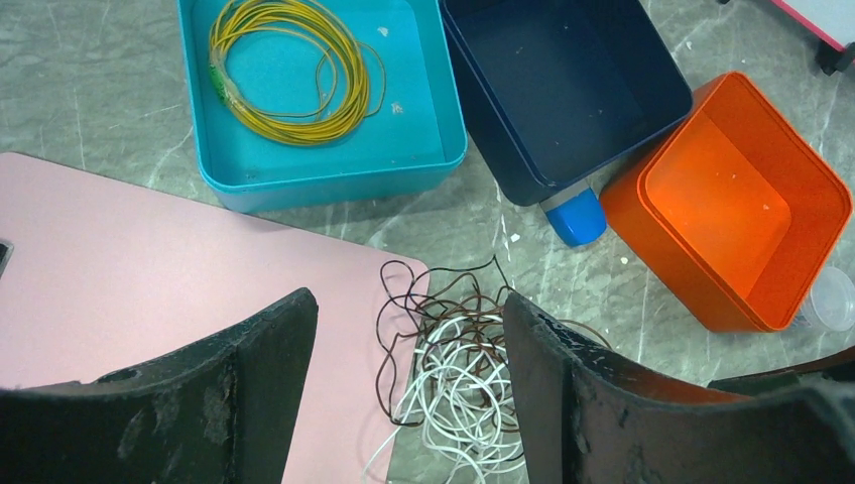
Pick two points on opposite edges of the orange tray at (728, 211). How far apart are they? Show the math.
Actual span ≈ 19.7 cm
Edges: (663, 282), (807, 145)
Span in pixels = √((807 - 663)² + (282 - 145)²) = 199 px
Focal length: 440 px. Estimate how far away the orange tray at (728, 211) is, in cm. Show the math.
Depth = focal length × actual span / span in pixels = 440 × 19.7 / 199 = 43.6 cm
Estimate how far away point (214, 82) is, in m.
0.323
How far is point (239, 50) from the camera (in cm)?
34.2
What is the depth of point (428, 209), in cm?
36.4
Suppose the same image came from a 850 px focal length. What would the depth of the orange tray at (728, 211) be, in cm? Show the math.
Depth = focal length × actual span / span in pixels = 850 × 19.7 / 199 = 84.1 cm
